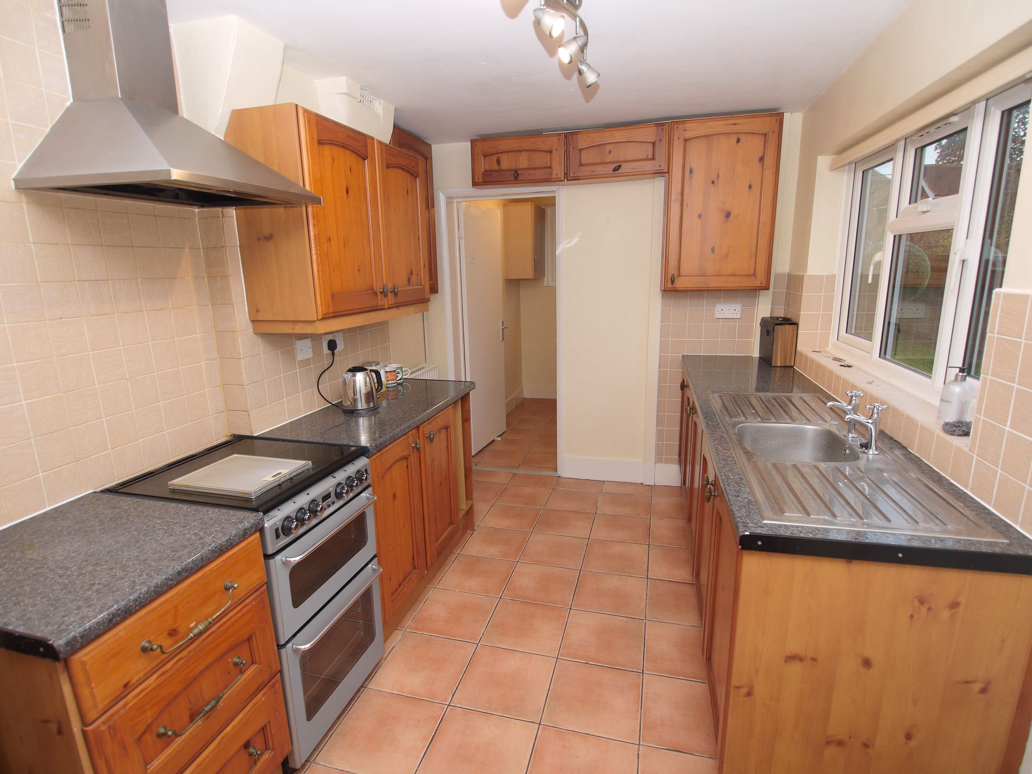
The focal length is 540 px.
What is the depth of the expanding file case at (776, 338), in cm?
317.1
